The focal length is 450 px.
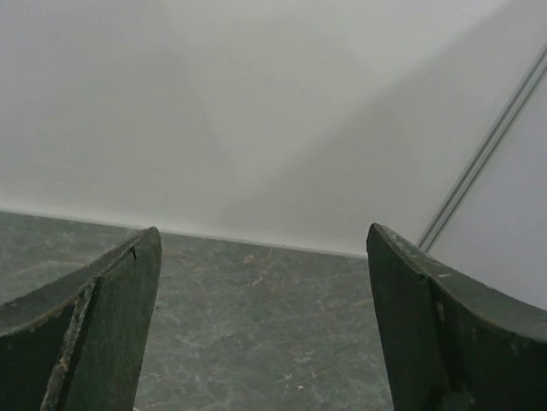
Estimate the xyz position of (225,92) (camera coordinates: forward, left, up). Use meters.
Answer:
(0.801, 0.086, 0.202)

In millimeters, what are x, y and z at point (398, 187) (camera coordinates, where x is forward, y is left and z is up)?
(1078, -298, 43)

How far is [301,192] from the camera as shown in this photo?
3.234 feet

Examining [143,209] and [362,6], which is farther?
[143,209]

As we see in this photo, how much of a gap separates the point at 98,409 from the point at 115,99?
72.0 centimetres

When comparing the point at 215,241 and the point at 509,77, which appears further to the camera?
the point at 509,77

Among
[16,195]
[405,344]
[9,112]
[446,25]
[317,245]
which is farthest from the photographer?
[317,245]

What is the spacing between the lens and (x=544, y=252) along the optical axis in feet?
3.093

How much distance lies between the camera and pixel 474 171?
1.100 m

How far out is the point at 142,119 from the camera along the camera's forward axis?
0.777 m

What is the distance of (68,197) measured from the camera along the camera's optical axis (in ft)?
2.659

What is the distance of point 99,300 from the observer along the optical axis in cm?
9.6

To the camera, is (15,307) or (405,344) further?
(405,344)

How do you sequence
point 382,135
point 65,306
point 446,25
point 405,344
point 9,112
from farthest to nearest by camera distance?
point 382,135 → point 446,25 → point 9,112 → point 405,344 → point 65,306

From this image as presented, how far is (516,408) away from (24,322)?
0.077 meters

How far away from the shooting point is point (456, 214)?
1.148 metres

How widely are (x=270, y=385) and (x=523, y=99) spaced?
2.759 ft

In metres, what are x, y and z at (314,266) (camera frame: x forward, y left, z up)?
(1.000, -0.089, -0.132)

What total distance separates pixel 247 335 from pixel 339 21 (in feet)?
1.856

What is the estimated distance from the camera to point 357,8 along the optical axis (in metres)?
0.792

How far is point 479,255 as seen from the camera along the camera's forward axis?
42.36 inches

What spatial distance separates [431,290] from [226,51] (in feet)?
2.394
